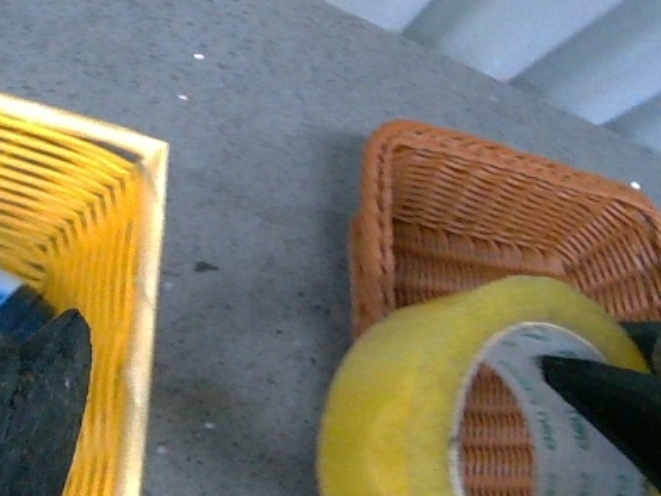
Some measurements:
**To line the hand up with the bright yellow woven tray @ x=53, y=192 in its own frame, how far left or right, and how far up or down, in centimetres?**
left 11.6, down 6.9

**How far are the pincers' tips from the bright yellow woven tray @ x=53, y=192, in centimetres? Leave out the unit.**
22.0

